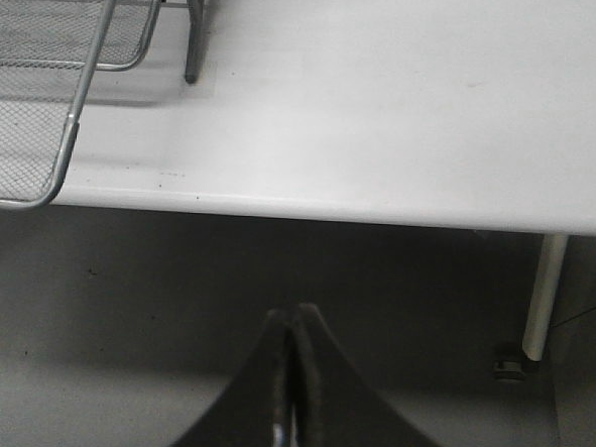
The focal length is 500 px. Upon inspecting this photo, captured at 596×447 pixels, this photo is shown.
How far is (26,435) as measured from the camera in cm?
106.7

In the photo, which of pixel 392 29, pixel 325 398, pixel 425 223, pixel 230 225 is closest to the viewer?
pixel 325 398

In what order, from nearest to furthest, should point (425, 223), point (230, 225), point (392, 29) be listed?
point (425, 223) → point (392, 29) → point (230, 225)

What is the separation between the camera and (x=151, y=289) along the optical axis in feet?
3.881

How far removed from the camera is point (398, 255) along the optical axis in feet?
3.880

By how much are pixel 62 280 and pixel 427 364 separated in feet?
2.857

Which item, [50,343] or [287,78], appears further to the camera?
[50,343]

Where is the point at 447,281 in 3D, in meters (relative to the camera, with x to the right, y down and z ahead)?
(0.343, 0.132, 1.157)

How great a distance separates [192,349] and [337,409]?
111.4cm

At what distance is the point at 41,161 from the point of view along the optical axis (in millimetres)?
408

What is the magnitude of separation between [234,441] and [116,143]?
39.0 centimetres

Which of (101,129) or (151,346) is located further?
(151,346)

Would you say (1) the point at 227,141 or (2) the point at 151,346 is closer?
(1) the point at 227,141

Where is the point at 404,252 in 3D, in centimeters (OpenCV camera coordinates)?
(25.3, 6.9, 118.5)

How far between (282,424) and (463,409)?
1097 mm

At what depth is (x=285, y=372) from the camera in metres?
0.085

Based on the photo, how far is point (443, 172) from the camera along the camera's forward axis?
0.398m

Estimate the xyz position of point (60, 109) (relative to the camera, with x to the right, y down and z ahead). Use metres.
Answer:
(-0.207, -0.099, 0.428)

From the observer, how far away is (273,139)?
414mm

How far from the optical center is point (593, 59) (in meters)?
0.442

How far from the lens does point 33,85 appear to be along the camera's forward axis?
0.439 meters

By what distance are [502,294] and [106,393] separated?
0.908 meters

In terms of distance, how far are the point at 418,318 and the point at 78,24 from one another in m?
0.913
